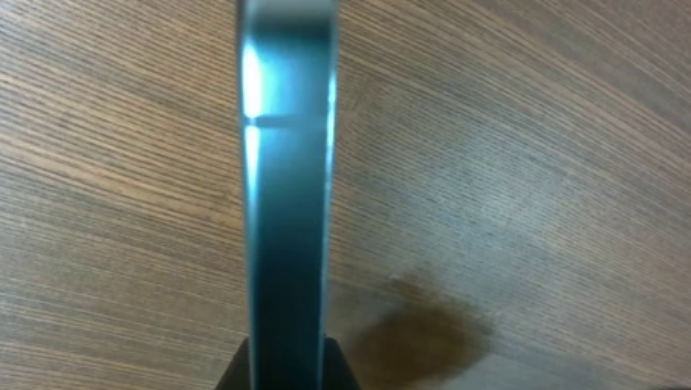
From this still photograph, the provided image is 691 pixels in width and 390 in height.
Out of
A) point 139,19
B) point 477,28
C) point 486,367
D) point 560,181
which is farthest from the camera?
point 486,367

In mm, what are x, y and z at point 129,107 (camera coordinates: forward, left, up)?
(203, 93, 37)

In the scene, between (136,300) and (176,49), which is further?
(136,300)

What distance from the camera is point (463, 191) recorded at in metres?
0.27

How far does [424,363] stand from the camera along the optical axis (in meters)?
0.31

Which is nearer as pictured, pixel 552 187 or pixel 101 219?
pixel 101 219

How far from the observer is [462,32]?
0.24m

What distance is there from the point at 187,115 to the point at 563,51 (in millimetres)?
189

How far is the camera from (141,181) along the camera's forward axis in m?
0.22

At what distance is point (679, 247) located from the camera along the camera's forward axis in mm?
342

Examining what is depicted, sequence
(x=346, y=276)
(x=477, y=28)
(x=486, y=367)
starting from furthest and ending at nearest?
(x=486, y=367), (x=346, y=276), (x=477, y=28)

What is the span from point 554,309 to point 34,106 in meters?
0.31

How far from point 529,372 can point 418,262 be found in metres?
0.13

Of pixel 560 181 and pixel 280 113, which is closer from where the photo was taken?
pixel 280 113

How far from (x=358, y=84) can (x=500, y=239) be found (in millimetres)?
127

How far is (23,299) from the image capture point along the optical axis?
0.22 metres

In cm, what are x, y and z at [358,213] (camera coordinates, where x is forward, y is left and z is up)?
(25.8, -0.6, -0.9)

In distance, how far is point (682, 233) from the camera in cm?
33.9

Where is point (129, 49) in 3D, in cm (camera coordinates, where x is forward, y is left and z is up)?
(19.6, 9.0, 6.0)

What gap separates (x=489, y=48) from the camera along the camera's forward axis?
248mm

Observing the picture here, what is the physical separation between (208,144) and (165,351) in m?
0.11

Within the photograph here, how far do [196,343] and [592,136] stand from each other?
24.3cm

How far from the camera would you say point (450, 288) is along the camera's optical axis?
29.5 cm
